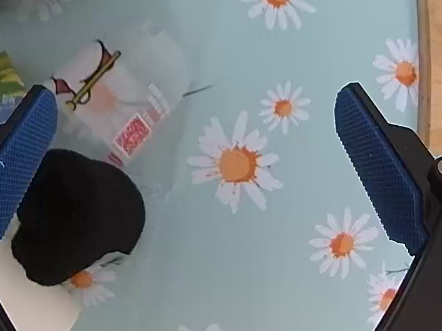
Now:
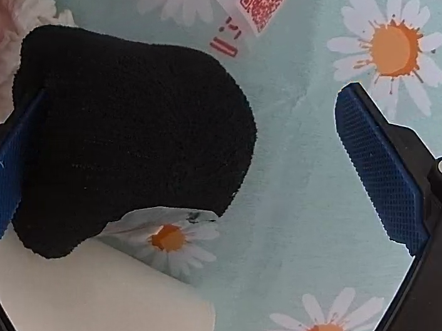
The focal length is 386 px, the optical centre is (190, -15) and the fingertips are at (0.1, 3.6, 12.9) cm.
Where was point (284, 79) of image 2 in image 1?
[156, 181]
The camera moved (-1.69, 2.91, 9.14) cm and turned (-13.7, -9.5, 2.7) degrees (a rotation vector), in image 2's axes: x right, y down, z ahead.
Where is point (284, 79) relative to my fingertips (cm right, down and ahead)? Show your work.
Same point in image 1: (156, 181)
Lens distortion: too large to triangulate
Depth ≈ 15.6 cm
Right of the camera ≈ 4.0 cm
Down from the camera ≈ 4.0 cm
Offset = (right, down, depth) - fingertips = (4.0, 4.0, 15.6) - (0.1, 3.6, 12.9) = (3.9, 0.4, 2.7) cm
Is that point where the fingertips would close? no
